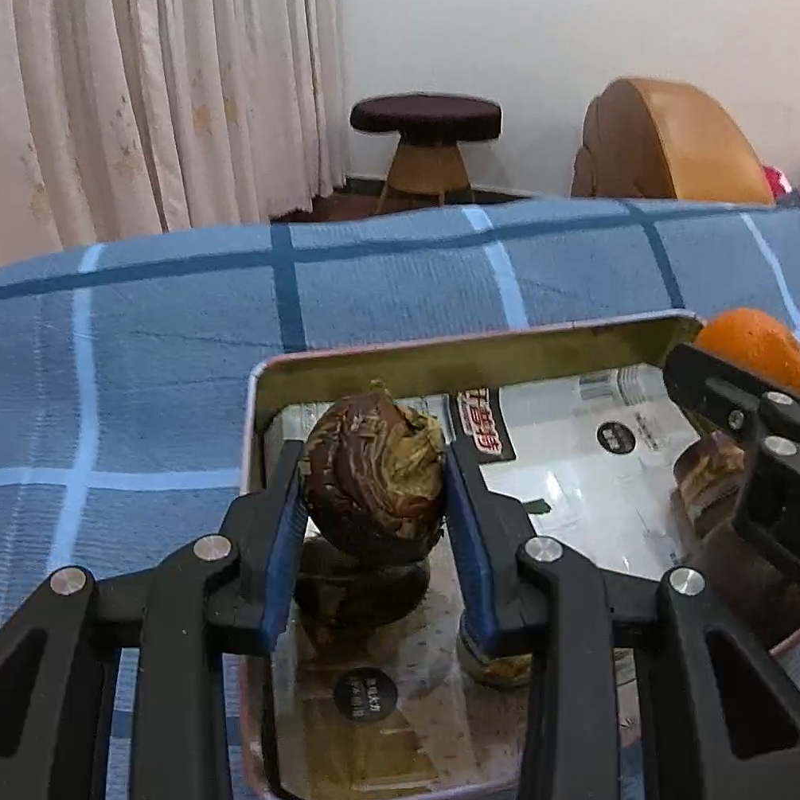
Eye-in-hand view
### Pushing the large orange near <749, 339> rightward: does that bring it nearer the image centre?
no

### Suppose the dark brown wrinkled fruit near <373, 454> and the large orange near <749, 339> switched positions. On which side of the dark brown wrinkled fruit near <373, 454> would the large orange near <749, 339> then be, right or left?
left

